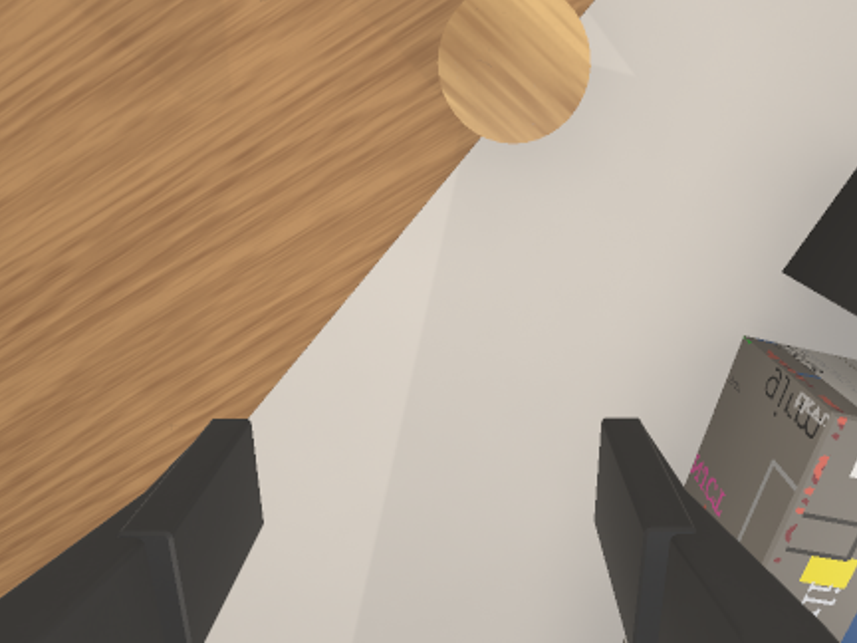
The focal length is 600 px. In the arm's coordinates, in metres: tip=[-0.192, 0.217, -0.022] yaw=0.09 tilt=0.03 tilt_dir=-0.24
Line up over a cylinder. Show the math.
Cylinder: pixel (514, 62)
Spot straight below the gripper: (436, 372)
Offset right in the picture ≈ 0.019 m
Offset up in the picture ≈ 0.083 m
Picture right, in the arm's axes = (cos(yaw), sin(yaw)) = (cos(0.09), sin(0.09)) = (0.996, 0.090)
Picture up, in the arm's axes = (-sin(yaw), cos(yaw)) = (-0.090, 0.996)
Move = offset right × picture right + offset up × picture up = 0.019 × (0.996, 0.090) + 0.083 × (-0.090, 0.996) = (0.011, 0.084) m
Target = tip + move = (-0.192, 0.217) + (0.011, 0.084) = (-0.181, 0.301) m
Distance to move = √(0.011² + 0.084²) = 0.085 m
Lined up already (within 0.02 m)? 0.085 ≥ 0.02, so no
